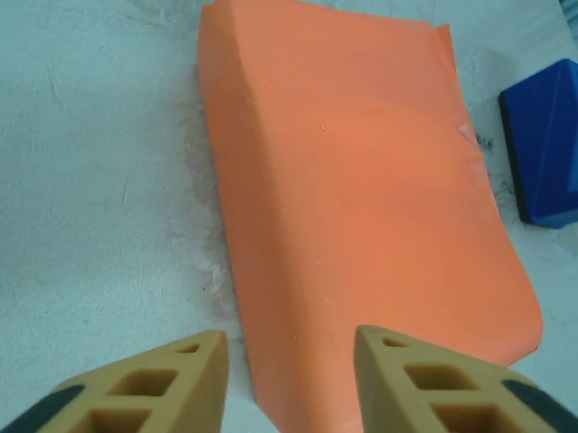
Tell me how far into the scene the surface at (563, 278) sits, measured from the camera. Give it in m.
Roughly 0.359 m from the viewpoint.
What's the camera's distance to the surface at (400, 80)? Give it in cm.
It's about 19.2 cm away.
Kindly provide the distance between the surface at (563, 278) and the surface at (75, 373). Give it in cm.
43.2 cm or so.
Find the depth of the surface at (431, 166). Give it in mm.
Its depth is about 186 mm.
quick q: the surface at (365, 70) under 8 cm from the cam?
no
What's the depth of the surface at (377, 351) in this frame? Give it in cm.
7.5 cm, roughly.
